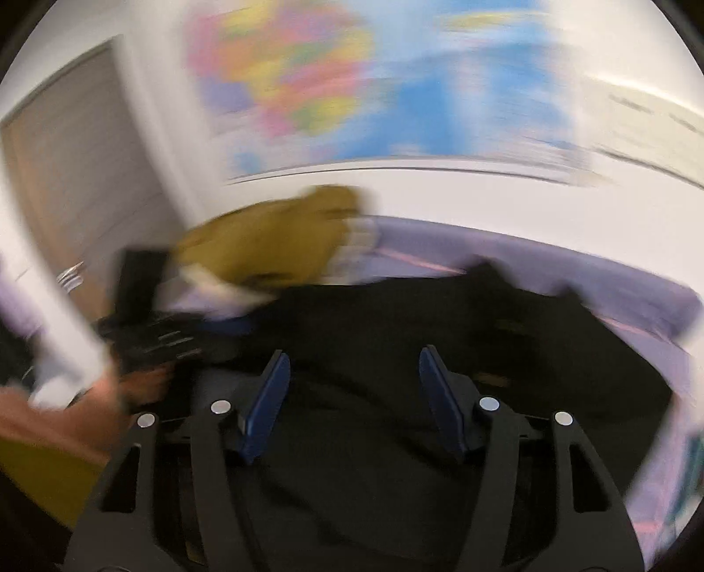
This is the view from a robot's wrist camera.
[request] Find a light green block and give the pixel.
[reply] no light green block in view
